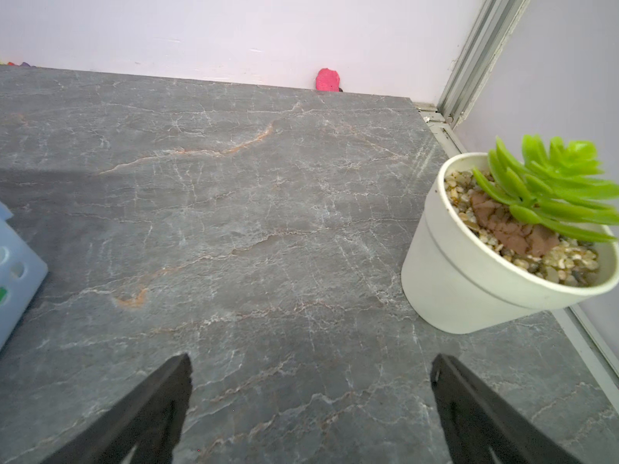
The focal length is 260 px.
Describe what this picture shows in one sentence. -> A white pot holding a green succulent and pebbles stands on a grey marbled surface, with part of a light blue object at the left edge, a small pinkish-red object at the back, and two dark gripper fingers at the bottom.
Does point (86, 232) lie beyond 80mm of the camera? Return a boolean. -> true
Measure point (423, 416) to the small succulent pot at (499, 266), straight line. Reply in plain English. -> Straight-line distance, point (423, 416) to the small succulent pot at (499, 266): 94mm.
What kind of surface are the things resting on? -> A dark grey, marble-patterned surface
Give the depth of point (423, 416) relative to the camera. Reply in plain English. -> Relative to the camera, point (423, 416) sits at a depth of 154mm.
